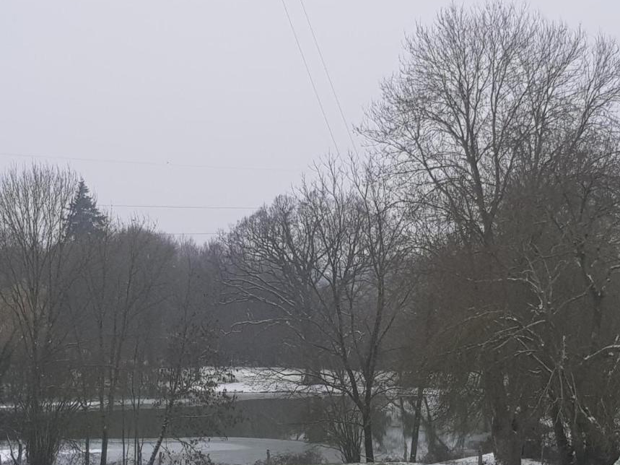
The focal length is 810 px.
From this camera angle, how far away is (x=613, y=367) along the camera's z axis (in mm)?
19122

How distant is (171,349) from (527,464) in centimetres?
1789

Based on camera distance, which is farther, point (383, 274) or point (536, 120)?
point (383, 274)

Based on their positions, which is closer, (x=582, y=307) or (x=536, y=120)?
(x=582, y=307)

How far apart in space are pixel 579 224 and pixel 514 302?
269 cm

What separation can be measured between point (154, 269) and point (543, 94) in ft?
137

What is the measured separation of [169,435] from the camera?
37241mm

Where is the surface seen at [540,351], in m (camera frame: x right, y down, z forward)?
(5.82, 3.02, 20.36)

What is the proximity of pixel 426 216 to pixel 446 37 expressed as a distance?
614 centimetres

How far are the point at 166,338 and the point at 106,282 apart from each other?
13.9 feet

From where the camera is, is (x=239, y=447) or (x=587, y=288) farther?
(x=239, y=447)

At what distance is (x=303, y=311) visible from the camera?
1508 inches

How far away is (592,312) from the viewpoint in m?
21.0

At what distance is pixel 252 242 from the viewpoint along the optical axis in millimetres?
44347

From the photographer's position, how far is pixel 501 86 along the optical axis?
86.6 feet

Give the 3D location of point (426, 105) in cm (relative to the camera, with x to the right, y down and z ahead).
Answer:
(382, -416, 2646)

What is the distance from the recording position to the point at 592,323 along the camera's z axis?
2078 centimetres

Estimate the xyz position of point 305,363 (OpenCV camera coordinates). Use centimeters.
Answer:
(-19, 587, 3637)

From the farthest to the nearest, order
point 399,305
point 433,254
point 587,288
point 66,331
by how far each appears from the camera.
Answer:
1. point 66,331
2. point 399,305
3. point 433,254
4. point 587,288

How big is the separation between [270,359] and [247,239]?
8789mm

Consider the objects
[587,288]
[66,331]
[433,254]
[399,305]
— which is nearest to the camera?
[587,288]

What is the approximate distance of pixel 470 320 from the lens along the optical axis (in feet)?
68.7

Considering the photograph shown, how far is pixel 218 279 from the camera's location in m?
43.6
